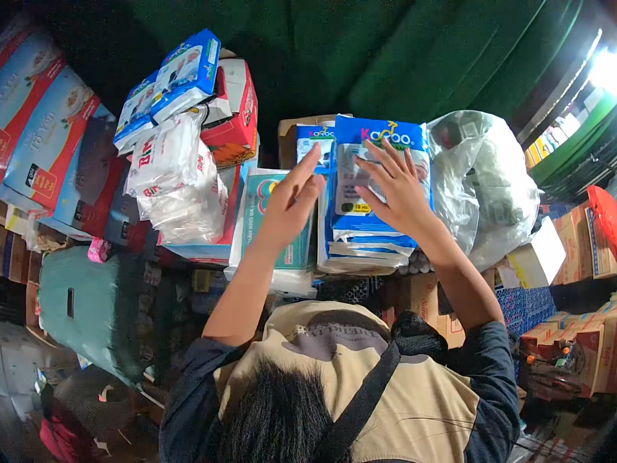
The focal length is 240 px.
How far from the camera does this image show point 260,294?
337mm

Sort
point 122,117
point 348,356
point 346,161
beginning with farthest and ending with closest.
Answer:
point 122,117 → point 346,161 → point 348,356

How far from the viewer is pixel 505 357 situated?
20.7 cm

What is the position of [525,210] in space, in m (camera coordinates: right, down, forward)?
(0.643, -0.060, 0.477)

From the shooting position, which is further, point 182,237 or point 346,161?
point 182,237

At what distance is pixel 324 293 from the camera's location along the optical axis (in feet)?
4.461

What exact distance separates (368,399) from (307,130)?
81.8 cm

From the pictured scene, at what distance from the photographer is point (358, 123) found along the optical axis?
0.382 metres

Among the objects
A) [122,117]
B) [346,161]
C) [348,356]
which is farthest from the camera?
[122,117]

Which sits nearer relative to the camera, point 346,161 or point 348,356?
point 348,356

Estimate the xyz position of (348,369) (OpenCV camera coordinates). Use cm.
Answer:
(4.4, 15.3, 22.7)

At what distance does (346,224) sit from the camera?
1.292 feet

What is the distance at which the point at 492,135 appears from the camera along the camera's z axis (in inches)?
20.35

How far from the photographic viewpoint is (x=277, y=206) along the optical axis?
0.303 metres

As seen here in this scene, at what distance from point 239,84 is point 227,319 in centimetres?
55.9

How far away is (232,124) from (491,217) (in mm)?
767

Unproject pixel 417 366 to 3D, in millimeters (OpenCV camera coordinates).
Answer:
(132, 164, 230)

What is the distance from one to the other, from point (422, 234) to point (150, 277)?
1.023 meters

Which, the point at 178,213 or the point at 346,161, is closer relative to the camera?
the point at 346,161

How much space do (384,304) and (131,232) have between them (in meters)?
1.307

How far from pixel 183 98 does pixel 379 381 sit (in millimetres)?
654

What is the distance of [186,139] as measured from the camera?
435 millimetres

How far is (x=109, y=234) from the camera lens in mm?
697
